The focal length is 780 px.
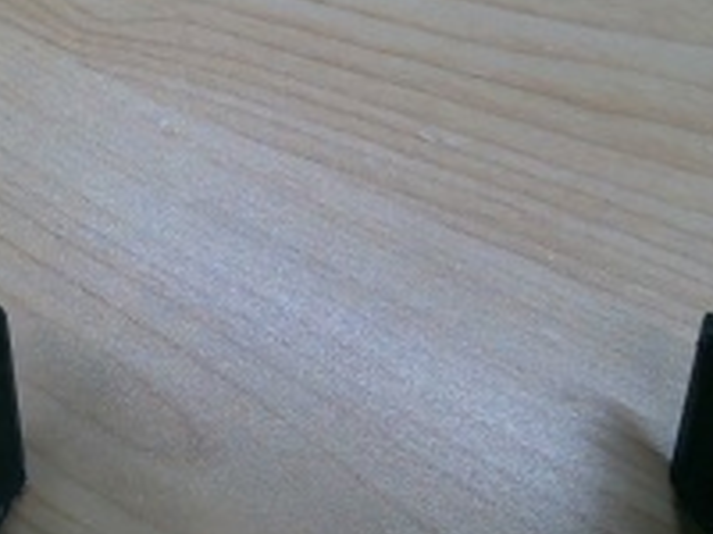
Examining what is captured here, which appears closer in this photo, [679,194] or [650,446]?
[650,446]

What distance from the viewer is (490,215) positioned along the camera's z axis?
121mm

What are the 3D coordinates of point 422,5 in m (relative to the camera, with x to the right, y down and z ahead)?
(0.011, -0.046, 0.143)

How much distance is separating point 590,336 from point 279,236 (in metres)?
0.047

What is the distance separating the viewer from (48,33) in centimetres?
13.3

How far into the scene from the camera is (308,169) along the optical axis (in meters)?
0.123

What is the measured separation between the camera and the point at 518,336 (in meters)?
0.112

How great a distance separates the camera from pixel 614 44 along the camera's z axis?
0.465 feet

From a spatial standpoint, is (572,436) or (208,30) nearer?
(572,436)

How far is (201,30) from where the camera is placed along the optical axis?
13.6 cm

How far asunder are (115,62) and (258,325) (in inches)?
2.19

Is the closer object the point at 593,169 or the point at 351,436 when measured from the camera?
the point at 351,436

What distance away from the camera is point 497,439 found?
103 mm

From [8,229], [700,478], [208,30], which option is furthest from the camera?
[208,30]

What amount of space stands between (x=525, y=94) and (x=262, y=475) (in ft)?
0.254

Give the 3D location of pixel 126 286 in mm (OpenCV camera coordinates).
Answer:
(-33, 3, 110)

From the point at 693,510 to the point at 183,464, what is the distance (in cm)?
6.4

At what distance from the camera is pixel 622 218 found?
4.85 inches

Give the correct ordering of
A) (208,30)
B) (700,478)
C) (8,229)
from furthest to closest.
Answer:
(208,30) > (8,229) > (700,478)

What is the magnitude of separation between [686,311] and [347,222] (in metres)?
0.050

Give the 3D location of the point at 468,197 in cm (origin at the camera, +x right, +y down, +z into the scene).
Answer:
(1.7, -1.0, 12.3)

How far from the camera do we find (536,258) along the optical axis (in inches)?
4.66
